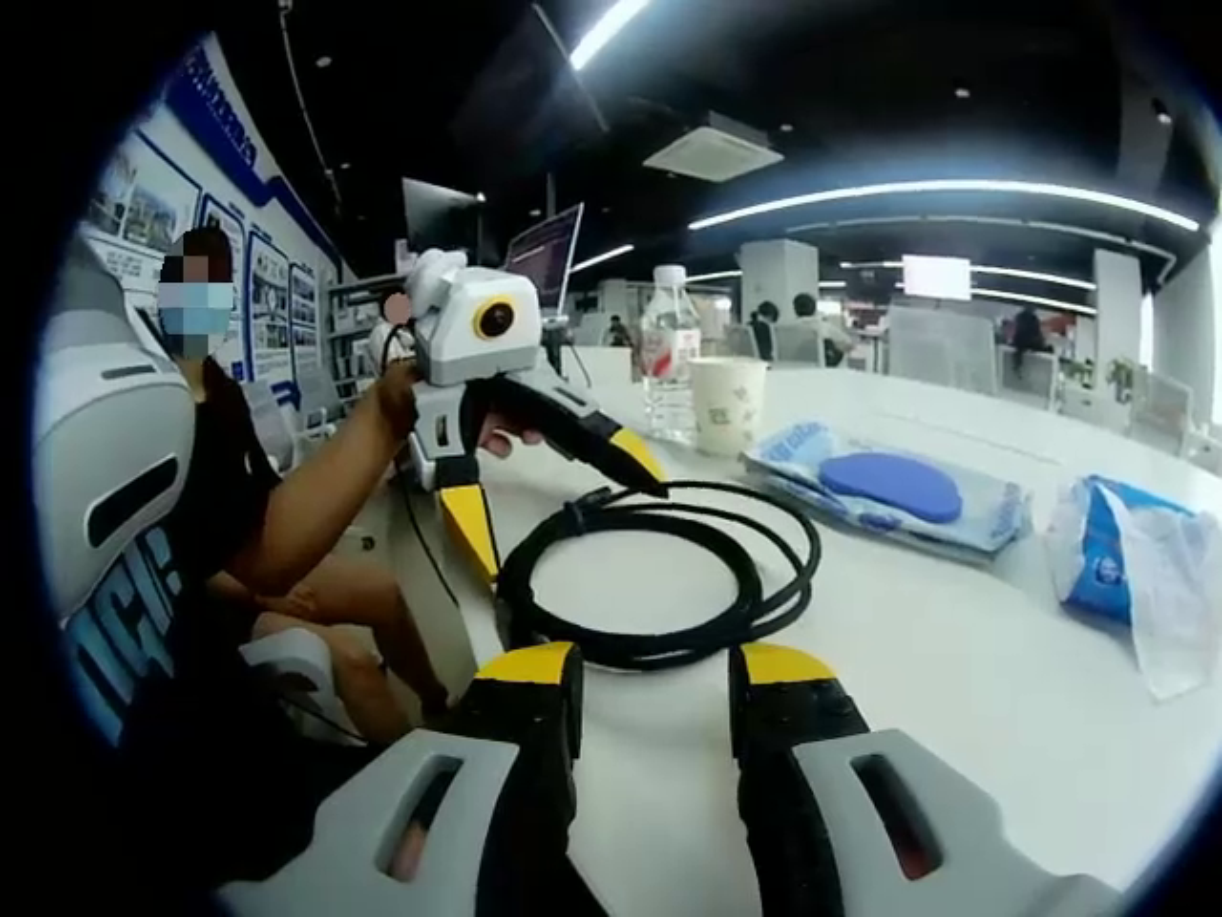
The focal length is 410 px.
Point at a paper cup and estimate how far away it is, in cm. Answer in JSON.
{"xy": [728, 383], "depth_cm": 32.9}
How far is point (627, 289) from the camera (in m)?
5.147
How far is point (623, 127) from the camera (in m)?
2.519
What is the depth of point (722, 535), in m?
0.215
